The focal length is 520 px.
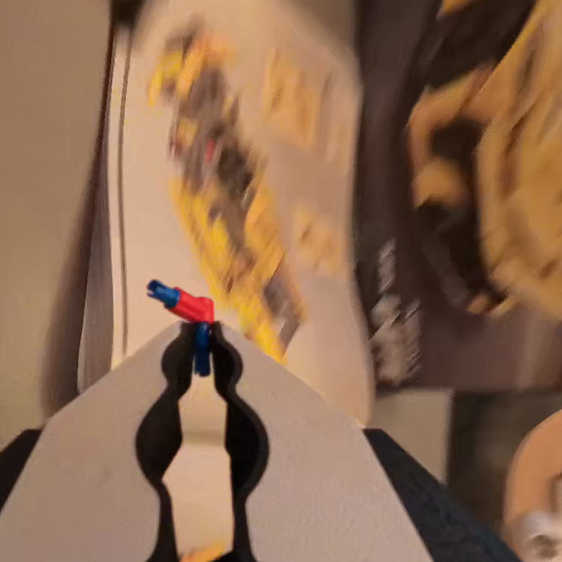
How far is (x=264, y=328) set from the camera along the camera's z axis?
0.28 metres

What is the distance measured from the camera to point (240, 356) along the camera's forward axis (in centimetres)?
11.6

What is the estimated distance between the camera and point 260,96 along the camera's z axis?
33.4 centimetres

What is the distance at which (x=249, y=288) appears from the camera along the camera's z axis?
0.927 ft

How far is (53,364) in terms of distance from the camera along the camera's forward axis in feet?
0.69

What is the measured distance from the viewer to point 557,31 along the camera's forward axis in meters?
0.35

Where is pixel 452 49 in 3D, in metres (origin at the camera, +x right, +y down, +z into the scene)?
(0.101, -0.136, 0.383)

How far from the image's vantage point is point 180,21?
0.958 feet

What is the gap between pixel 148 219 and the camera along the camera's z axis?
245mm

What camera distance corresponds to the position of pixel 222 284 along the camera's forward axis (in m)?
0.27
